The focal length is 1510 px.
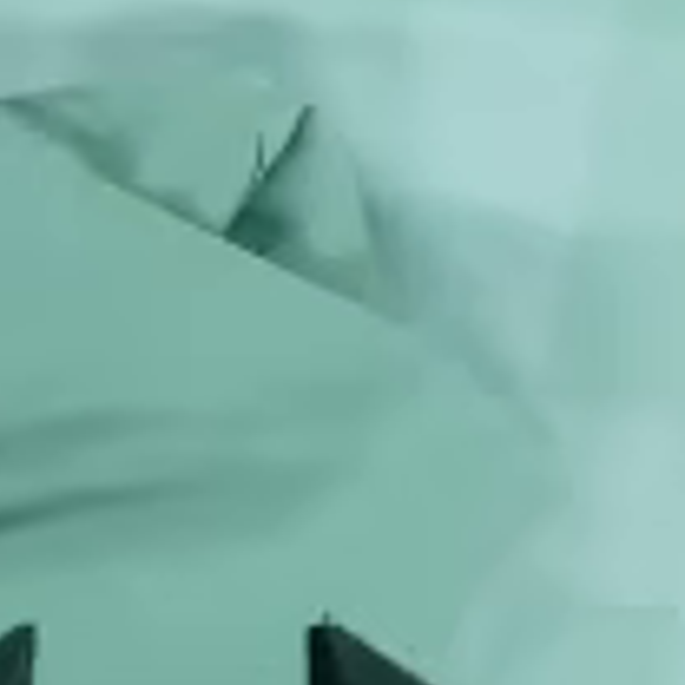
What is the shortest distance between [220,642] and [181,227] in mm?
90

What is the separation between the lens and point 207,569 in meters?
0.325

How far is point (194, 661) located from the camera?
32.5 cm

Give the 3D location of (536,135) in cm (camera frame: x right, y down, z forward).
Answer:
(4.0, -4.3, 32.2)

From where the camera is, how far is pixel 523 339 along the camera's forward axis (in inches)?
12.80

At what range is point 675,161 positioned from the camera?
322mm

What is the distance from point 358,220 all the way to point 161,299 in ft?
0.148

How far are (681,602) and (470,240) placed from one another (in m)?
0.089

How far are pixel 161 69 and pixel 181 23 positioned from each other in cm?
1.0

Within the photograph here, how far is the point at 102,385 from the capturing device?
0.322 m

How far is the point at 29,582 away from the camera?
318mm

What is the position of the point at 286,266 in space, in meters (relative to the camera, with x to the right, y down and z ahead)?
(-0.012, -0.016, 0.322)

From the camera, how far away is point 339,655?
0.183 metres

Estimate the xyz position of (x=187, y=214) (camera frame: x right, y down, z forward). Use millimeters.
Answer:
(-33, -27, 321)

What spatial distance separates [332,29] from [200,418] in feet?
0.285

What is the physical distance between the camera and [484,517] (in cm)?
32.8

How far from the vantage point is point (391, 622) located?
13.00 inches

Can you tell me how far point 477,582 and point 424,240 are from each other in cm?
7.5
